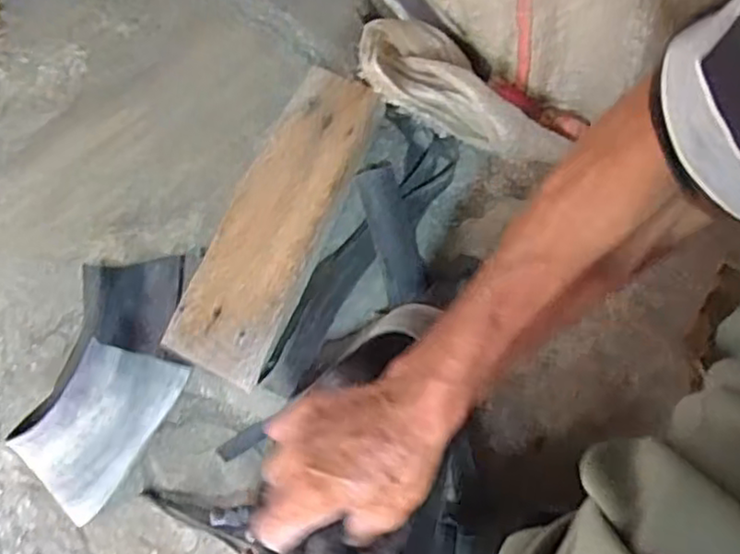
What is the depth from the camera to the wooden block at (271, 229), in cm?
60.4
